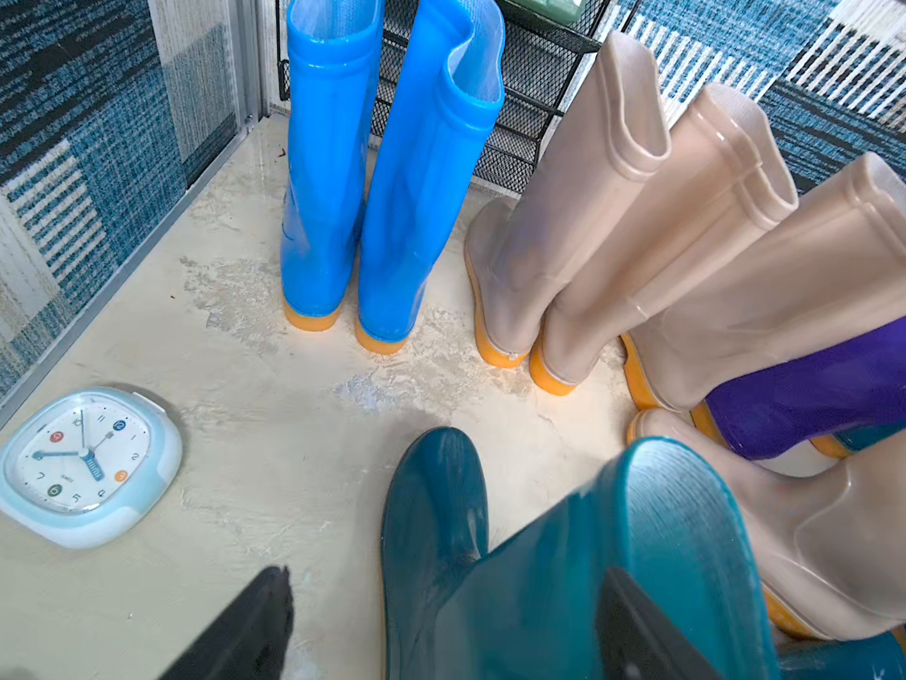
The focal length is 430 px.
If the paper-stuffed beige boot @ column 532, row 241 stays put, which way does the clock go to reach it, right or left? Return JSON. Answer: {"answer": "right"}
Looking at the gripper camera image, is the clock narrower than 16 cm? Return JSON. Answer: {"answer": true}
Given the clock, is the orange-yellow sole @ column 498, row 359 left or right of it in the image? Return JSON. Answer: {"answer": "right"}
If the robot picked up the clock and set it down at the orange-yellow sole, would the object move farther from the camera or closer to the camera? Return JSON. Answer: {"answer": "farther"}
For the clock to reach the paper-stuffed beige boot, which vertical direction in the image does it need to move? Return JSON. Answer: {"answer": "up"}
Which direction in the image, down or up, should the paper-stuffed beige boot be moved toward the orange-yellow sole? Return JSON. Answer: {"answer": "down"}
